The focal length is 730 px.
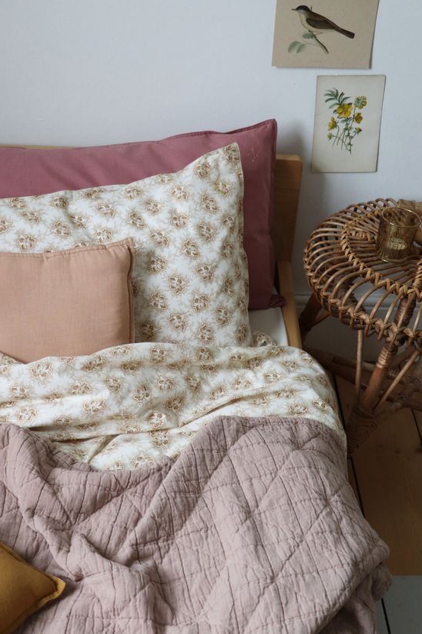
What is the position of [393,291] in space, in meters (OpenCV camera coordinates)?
(0.37, -0.05, 1.51)

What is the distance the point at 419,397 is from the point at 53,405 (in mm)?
1235

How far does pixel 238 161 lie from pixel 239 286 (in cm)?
27

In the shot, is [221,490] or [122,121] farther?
[122,121]

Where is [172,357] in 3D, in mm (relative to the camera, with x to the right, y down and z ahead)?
(-78, 82, 1476)

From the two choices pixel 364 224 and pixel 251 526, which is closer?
pixel 251 526

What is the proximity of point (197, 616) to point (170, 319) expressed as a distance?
66 centimetres

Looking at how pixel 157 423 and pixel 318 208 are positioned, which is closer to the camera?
pixel 157 423

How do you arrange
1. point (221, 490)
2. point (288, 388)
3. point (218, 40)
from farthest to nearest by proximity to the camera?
1. point (218, 40)
2. point (288, 388)
3. point (221, 490)

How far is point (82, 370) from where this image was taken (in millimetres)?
1395

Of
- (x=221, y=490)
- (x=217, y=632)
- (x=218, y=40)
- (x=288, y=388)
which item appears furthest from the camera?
(x=218, y=40)

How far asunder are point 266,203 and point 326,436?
2.11 feet

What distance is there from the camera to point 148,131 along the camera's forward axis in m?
1.89

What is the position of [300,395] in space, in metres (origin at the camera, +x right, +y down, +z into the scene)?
(0.18, 0.16, 1.49)

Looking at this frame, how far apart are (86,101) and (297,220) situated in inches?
26.1

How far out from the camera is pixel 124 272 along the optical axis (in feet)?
4.83

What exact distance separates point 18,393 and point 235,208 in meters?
0.61

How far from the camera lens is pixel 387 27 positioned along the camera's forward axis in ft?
5.83

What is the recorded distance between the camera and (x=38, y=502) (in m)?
1.19

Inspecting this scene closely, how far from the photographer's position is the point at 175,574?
1130 mm

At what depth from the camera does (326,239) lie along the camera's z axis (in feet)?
5.86

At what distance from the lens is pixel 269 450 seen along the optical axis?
4.22 feet

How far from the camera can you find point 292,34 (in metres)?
1.76
